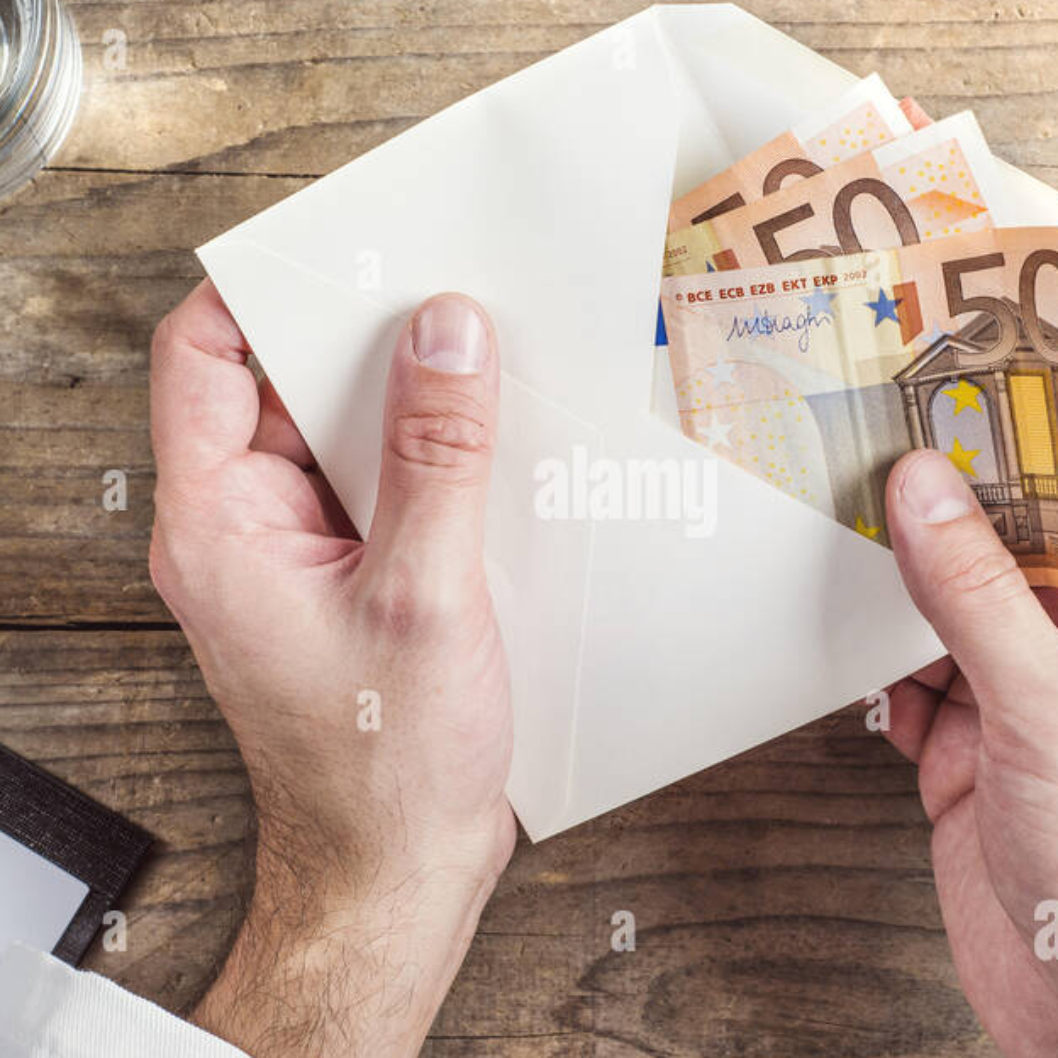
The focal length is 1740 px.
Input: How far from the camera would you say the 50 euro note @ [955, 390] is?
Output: Approximately 37 cm
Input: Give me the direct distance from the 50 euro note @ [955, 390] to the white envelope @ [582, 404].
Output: Approximately 8 cm
